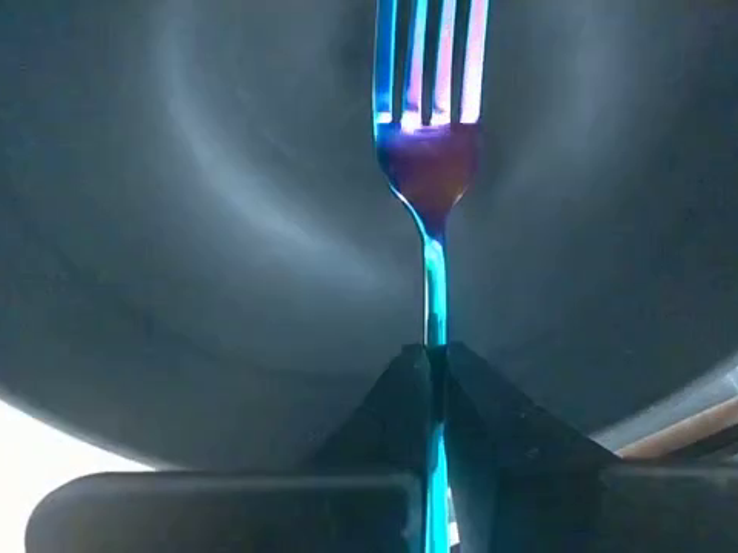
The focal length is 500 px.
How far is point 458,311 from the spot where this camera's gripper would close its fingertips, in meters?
0.022

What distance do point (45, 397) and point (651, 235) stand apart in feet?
0.389

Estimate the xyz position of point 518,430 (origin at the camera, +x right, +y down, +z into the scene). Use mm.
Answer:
(20, 21, 66)

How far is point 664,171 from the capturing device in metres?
0.096

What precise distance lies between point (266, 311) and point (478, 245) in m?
0.055

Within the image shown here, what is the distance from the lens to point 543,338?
11.4 cm

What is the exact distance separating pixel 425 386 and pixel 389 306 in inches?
1.95

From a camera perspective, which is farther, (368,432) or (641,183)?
(641,183)

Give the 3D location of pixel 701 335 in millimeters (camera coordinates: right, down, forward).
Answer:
(63, 11, 92)

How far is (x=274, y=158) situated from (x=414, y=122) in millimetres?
39

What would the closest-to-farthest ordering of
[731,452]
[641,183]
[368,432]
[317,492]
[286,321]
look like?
1. [317,492]
2. [368,432]
3. [641,183]
4. [286,321]
5. [731,452]

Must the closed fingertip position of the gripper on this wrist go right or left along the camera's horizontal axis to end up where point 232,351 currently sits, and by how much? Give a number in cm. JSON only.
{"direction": "left", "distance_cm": 4.5}

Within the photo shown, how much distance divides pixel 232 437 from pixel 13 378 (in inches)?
1.61

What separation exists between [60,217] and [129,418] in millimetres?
42

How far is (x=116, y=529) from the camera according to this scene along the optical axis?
0.037 metres

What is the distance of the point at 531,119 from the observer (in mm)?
115

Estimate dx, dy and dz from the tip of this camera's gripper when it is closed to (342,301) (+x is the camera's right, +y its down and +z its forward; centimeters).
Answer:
(-2.1, -1.3, 2.0)

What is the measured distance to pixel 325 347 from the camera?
0.402 ft

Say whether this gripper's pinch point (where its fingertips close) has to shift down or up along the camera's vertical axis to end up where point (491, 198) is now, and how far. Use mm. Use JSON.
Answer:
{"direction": "up", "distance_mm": 39}

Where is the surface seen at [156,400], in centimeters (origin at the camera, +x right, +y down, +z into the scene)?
(-4.3, 2.5, 10.1)

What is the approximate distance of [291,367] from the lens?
0.118 m

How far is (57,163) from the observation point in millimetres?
98

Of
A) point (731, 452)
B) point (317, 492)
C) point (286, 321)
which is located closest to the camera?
point (317, 492)

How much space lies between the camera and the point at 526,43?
108 mm

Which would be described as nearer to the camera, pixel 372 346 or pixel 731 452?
pixel 372 346

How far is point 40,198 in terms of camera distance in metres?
0.096

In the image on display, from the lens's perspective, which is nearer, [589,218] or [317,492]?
[317,492]
